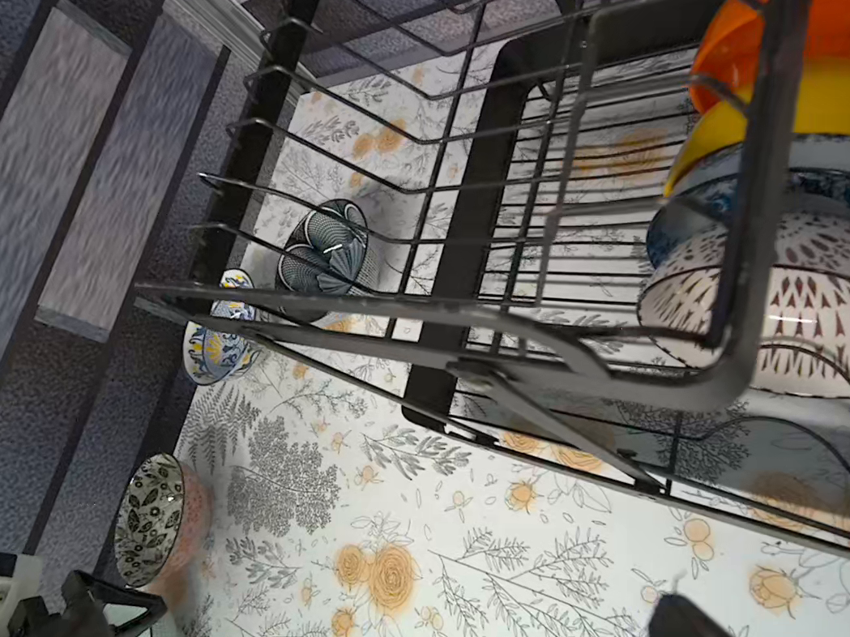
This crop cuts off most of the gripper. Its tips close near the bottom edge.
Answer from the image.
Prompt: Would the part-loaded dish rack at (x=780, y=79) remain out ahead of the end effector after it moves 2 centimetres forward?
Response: Yes

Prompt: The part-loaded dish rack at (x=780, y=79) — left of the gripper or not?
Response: No

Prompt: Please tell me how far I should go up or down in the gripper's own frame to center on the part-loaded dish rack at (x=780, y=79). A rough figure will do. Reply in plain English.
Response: In the gripper's frame, the part-loaded dish rack at (x=780, y=79) sits relative to its pointing line, up or down, at 8 centimetres up.

